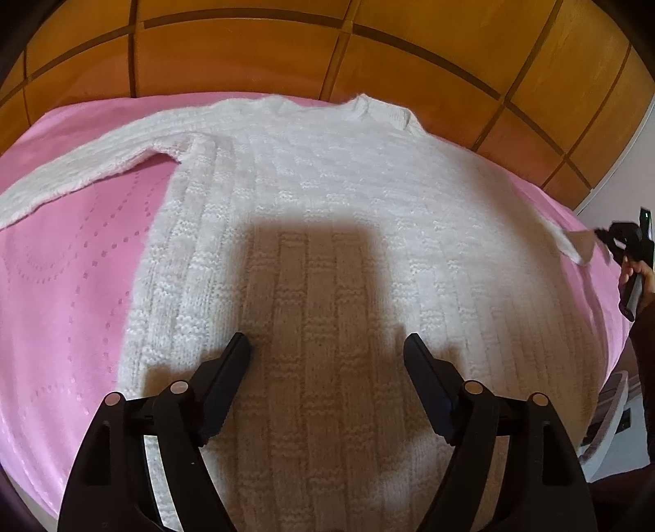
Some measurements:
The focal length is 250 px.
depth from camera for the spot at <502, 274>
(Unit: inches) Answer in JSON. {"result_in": 6.6}
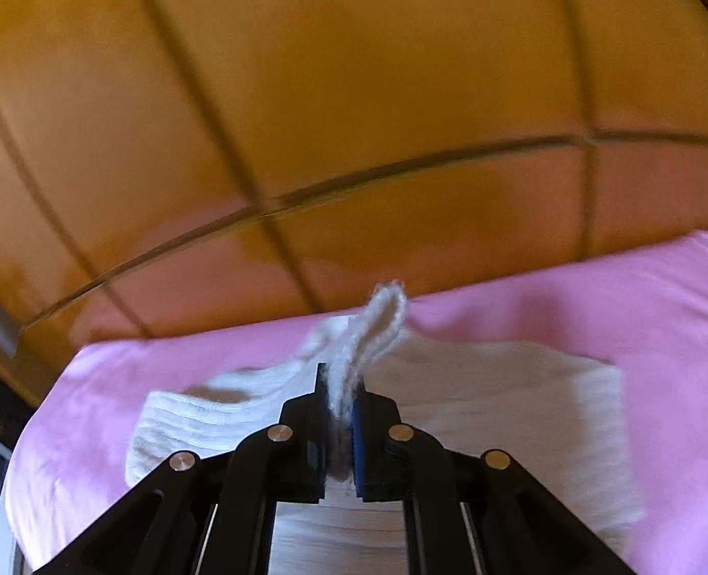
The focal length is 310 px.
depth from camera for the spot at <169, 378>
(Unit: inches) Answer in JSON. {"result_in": 14.3}
